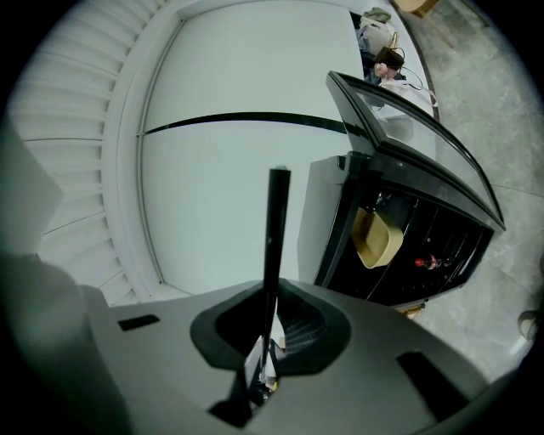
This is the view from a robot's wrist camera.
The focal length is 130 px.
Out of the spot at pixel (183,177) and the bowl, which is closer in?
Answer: The bowl.
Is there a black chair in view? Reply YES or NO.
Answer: NO.
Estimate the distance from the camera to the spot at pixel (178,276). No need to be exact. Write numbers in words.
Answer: One hundred twenty-one centimetres.
